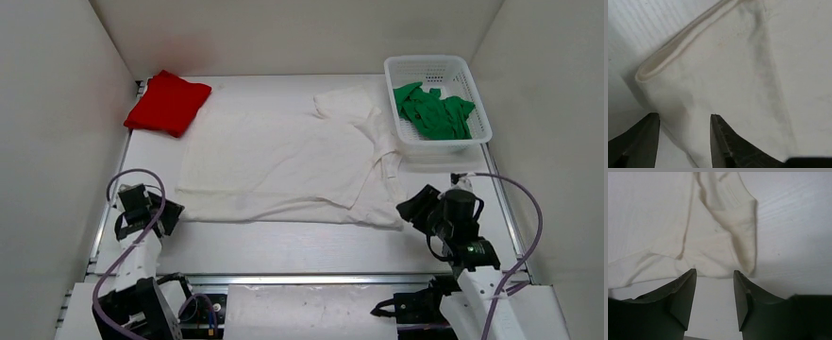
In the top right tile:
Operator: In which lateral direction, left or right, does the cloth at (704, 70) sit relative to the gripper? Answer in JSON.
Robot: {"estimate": "right"}
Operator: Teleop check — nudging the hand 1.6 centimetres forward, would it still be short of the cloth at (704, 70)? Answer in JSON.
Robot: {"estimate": true}
